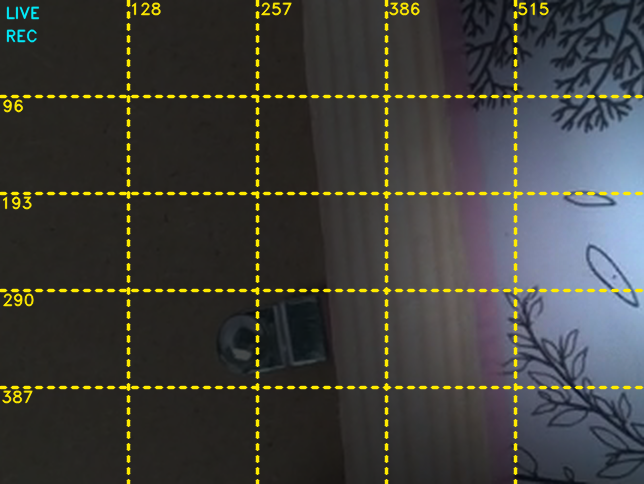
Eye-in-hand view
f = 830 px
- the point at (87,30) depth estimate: 4.7 inches.
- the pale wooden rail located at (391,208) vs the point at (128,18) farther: The point at (128,18).
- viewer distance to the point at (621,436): 3.7 inches.
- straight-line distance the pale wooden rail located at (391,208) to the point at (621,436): 1.5 inches.
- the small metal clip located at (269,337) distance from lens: 4.1 inches.
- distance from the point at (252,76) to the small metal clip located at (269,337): 1.3 inches.
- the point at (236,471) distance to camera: 4.1 inches.
